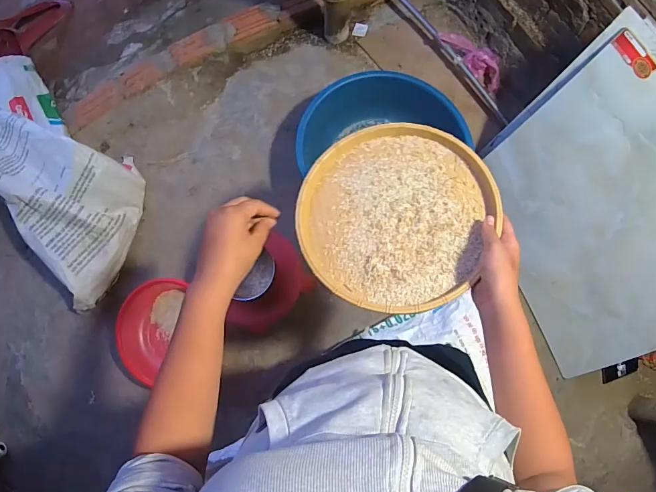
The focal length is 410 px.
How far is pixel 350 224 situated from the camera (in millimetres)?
546

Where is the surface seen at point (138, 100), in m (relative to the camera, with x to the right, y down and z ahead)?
(-0.525, -0.412, 1.020)

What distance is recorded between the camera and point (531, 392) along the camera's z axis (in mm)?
392

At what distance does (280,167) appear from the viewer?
1.030 m

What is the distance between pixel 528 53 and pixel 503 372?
88.4 centimetres

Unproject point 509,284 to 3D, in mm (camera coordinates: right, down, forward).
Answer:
(207, 43, 437)

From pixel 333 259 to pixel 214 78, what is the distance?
79.5 cm

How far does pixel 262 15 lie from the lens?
1.038m

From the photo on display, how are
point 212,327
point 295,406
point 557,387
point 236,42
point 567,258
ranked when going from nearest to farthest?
point 295,406, point 212,327, point 567,258, point 557,387, point 236,42

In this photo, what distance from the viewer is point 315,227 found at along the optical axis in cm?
55.5

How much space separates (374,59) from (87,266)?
951 mm

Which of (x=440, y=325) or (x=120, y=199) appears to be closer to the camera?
(x=440, y=325)

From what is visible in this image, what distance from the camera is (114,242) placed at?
933 mm

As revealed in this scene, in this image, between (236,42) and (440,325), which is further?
(236,42)

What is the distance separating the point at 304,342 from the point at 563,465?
0.664 metres

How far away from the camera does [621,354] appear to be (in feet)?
2.467

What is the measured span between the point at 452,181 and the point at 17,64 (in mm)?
1266

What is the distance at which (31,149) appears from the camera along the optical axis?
0.827 meters

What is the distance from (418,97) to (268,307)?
57.3cm

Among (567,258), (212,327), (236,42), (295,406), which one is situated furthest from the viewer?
(236,42)

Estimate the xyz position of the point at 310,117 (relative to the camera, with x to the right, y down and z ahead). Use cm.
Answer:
(-3.6, -29.3, 91.1)

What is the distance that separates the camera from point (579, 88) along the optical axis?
68.2 centimetres
